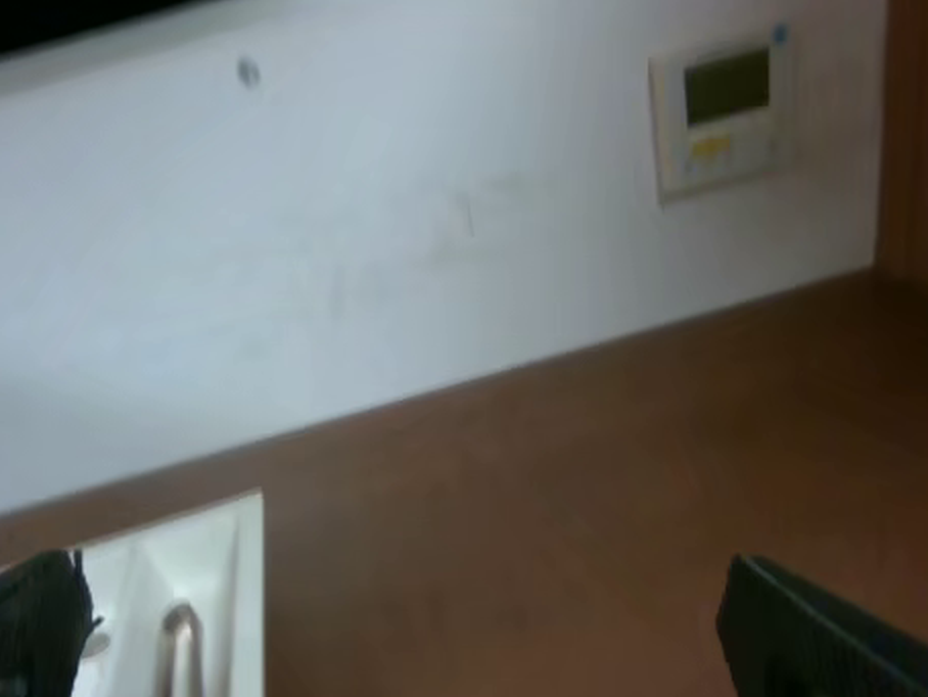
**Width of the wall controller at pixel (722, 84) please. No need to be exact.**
~5 in

